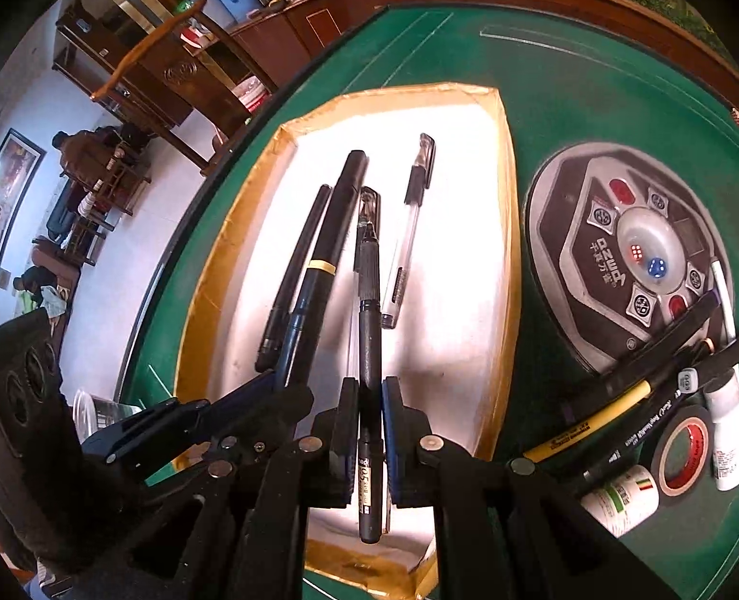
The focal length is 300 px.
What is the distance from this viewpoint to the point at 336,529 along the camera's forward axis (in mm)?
135

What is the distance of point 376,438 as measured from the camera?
0.112m

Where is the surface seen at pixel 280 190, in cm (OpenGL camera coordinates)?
(-7.5, 9.3, -22.9)

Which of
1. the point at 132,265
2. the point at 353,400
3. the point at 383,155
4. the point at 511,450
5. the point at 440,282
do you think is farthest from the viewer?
the point at 132,265

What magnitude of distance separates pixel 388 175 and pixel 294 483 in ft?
0.634

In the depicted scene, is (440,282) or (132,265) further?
(132,265)

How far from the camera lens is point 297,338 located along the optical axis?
142mm

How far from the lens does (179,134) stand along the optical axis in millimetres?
2355

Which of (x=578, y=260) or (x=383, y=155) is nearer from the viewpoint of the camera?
(x=578, y=260)

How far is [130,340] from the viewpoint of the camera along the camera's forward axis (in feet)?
0.849

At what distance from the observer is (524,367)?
5.45 inches

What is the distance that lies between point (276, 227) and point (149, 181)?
3.161 metres

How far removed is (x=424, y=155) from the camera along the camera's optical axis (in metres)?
0.188

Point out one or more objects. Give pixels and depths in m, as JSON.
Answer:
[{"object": "fineliner", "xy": [370, 350], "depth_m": 0.120}, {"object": "gold-rimmed tray", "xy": [510, 255], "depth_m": 0.112}]

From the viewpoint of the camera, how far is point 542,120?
0.177 metres

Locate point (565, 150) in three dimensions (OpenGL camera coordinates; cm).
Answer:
(14.6, 11.4, -16.4)

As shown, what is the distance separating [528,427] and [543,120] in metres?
0.228

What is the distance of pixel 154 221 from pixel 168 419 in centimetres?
246.3
